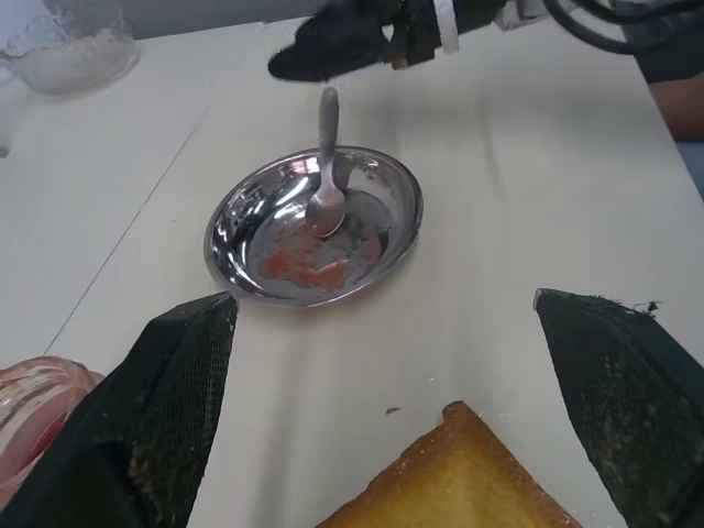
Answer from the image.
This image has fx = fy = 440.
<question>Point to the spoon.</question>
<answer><329, 143></answer>
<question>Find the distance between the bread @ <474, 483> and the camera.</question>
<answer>roughly 16.2 cm</answer>
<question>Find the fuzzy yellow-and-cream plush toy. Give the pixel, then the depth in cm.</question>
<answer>not in the image</answer>
